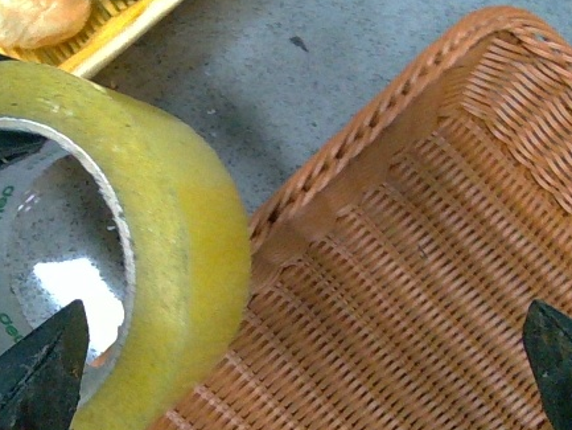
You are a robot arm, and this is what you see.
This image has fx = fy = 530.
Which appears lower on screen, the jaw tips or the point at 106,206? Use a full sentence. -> The jaw tips are lower in the image.
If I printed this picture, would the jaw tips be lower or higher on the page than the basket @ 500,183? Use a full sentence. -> In the picture, the jaw tips appear lower than the basket @ 500,183.
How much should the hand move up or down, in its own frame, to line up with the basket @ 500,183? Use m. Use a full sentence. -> The up/down move of the end effector in its own frame that lines it up with the basket @ 500,183 is 0.079 m down.
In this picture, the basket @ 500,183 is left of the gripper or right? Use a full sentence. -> With respect to the fingers, the basket @ 500,183 is located on the right.
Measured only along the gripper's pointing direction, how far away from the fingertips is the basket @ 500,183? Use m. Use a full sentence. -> Along the tool axis, the basket @ 500,183 sits beyond the tool tip by 0.198 m.
